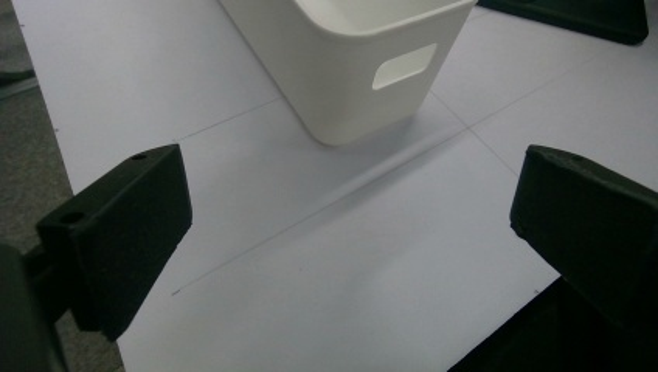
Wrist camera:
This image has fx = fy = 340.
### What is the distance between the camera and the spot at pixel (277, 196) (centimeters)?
21 centimeters.

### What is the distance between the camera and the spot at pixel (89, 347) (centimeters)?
70 centimeters.

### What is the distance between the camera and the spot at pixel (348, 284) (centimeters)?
18 centimeters.

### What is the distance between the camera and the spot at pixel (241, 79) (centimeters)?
25 centimeters.

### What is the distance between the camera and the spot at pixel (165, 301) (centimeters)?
17 centimeters.

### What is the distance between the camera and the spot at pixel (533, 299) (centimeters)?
19 centimeters.

